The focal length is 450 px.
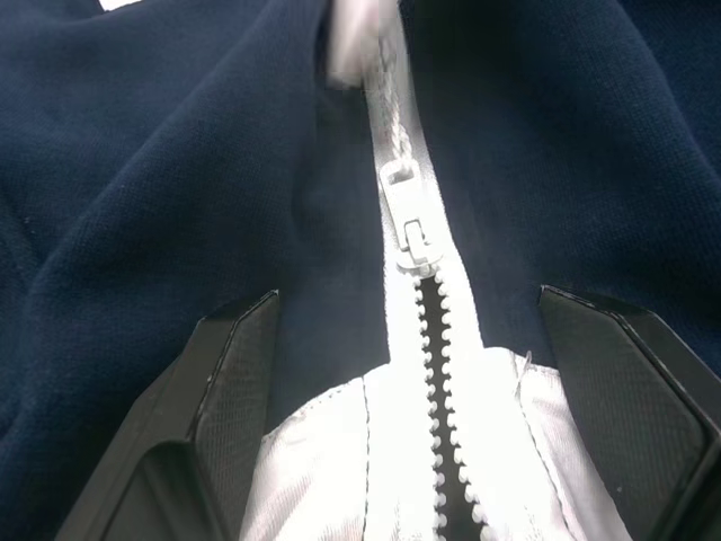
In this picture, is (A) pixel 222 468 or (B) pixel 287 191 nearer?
(A) pixel 222 468

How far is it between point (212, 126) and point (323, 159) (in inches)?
1.26

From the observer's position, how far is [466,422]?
8.9 centimetres

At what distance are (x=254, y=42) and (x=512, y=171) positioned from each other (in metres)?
0.06

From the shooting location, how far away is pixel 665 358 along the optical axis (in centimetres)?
6.6

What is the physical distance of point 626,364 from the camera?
71mm

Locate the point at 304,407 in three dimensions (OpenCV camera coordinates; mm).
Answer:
(-11, 28, 93)

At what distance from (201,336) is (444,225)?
63 mm

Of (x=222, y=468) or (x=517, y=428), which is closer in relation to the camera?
(x=222, y=468)

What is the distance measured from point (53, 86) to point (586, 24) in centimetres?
13.0

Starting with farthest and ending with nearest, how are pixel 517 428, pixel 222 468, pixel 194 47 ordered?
pixel 194 47 → pixel 517 428 → pixel 222 468

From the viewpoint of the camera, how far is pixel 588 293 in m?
0.09

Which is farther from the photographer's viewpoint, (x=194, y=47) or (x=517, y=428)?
(x=194, y=47)

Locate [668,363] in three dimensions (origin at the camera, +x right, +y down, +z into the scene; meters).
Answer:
(0.046, 0.013, 0.065)

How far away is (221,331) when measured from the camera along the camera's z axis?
7.4 cm

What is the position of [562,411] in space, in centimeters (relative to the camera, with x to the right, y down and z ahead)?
(4.0, 2.8, 8.7)

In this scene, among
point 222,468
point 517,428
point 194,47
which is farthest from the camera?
point 194,47

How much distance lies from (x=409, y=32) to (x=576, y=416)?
9.8 cm

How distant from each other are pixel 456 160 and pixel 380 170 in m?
0.02

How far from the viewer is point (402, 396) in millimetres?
92

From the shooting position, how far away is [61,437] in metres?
0.07

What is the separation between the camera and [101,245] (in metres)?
0.08

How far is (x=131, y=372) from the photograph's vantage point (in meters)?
0.08
